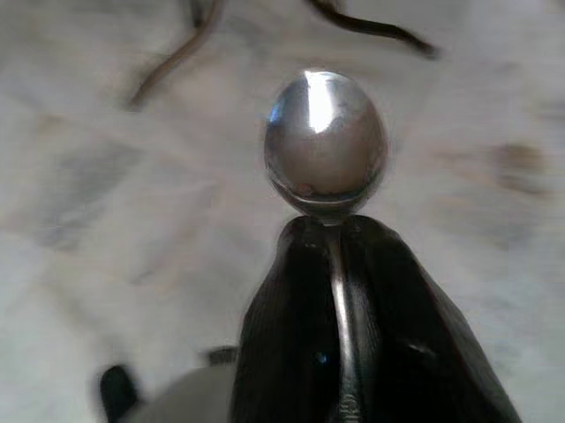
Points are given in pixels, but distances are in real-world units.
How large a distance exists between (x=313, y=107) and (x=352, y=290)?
5.0 centimetres

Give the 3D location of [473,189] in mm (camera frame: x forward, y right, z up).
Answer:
(771, 425, 34)

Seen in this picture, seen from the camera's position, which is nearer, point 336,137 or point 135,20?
point 336,137

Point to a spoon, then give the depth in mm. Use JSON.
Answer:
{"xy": [325, 144], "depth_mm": 89}

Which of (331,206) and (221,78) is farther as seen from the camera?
(221,78)

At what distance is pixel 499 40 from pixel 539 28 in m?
0.093

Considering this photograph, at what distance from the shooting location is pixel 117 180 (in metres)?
0.775

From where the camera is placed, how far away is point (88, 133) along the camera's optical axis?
80.1 cm

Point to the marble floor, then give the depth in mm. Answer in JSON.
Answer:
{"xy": [105, 175], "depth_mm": 780}

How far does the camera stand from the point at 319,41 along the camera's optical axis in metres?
0.804

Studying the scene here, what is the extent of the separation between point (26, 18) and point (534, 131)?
4.053 ft

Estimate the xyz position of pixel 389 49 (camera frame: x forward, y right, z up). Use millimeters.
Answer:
(809, 251, 359)

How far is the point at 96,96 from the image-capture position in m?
0.815

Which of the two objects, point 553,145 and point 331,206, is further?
point 553,145

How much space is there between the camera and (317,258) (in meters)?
0.072

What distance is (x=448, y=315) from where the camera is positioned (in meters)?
0.062

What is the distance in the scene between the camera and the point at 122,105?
806mm

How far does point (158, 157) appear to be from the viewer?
2.558 ft

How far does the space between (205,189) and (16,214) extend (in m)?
0.431
